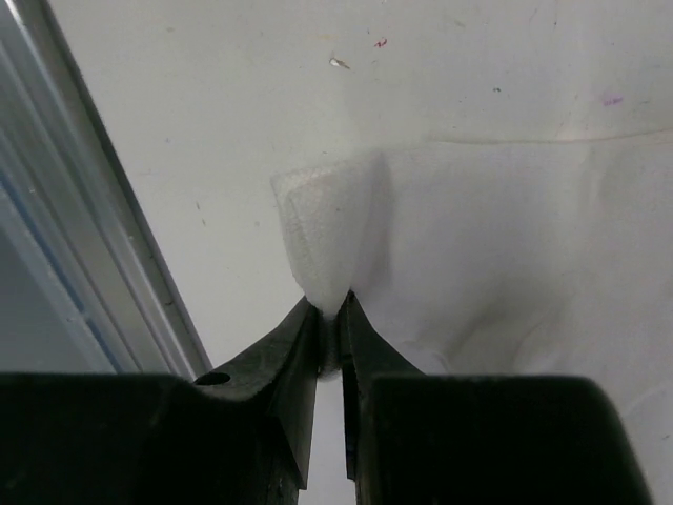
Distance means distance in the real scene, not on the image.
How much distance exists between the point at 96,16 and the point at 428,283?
0.512ft

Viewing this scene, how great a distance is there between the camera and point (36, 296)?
0.257 meters

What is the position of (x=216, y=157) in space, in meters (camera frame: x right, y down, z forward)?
(-0.051, -0.037, 0.162)

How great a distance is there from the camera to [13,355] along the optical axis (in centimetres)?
31.8

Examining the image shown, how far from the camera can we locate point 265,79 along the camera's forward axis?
0.456 ft

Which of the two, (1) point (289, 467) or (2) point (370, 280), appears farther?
(2) point (370, 280)

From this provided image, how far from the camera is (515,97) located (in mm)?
117

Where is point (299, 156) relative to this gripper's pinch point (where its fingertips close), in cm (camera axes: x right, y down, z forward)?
(-1.1, -5.3, 0.0)

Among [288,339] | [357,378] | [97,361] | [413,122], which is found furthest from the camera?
[97,361]

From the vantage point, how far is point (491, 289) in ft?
0.495

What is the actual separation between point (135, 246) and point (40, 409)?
190mm

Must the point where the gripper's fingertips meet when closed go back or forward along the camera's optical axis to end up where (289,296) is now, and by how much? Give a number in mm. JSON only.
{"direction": "forward", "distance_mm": 39}

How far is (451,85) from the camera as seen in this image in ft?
0.397

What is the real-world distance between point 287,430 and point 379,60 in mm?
104

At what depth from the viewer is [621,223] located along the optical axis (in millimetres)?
125

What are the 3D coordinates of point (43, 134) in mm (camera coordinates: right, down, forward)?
(-136, -52, 184)

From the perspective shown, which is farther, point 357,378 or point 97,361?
point 97,361

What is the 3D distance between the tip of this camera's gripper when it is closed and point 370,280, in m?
0.022

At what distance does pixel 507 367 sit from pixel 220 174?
14.1cm

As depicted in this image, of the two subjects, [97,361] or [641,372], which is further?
[97,361]

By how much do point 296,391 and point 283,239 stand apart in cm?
9.2

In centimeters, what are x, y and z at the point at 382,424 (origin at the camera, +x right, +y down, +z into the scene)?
(0.3, 1.4, 3.3)

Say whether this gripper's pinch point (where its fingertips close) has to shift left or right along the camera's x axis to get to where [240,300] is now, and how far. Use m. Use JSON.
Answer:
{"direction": "left", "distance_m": 0.046}

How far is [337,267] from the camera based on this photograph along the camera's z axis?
0.153 m

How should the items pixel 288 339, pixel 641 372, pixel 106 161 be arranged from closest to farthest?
pixel 288 339
pixel 641 372
pixel 106 161

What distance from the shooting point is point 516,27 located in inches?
4.27
